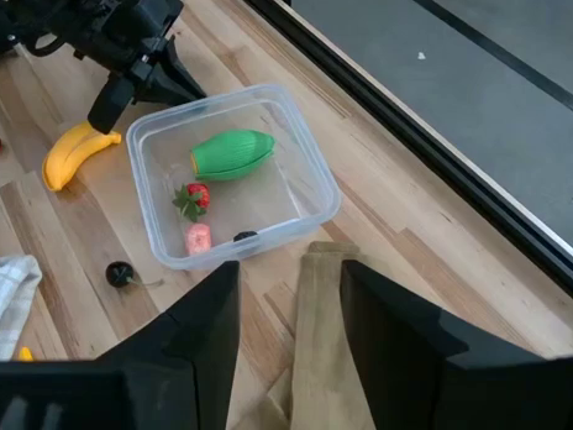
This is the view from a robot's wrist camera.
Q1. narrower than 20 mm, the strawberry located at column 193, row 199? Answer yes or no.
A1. no

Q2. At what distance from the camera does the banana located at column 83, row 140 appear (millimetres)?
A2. 444 mm

